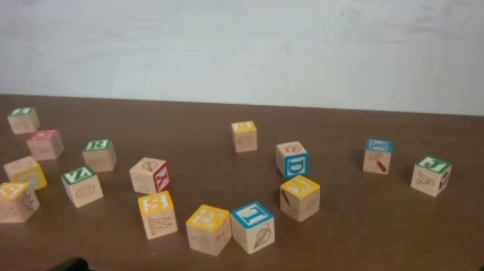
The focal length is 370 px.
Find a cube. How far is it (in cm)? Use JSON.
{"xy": [253, 219], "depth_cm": 33.3}
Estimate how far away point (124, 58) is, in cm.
65.2
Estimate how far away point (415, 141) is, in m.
0.517
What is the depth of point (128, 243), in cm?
35.1
